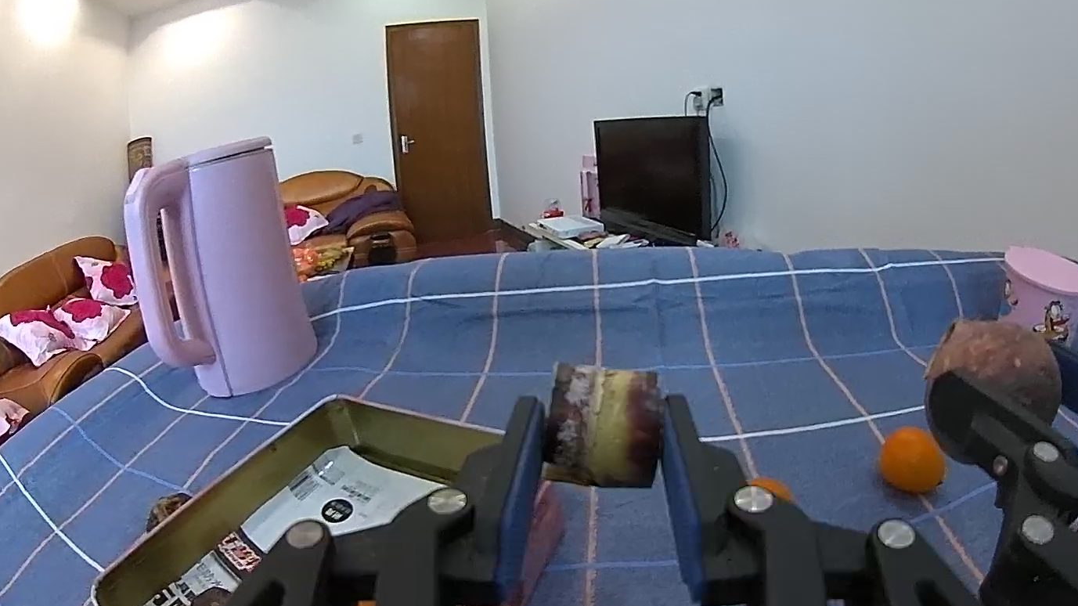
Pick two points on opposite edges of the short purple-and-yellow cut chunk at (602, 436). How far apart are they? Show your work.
True size: about 3.0 cm
Endpoints: (599, 487), (608, 369)
Apparent size = sqrt((608 - 599)^2 + (487 - 369)^2) = 118 px
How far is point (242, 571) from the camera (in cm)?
15.5
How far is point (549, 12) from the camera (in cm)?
271.0
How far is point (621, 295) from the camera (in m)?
0.41
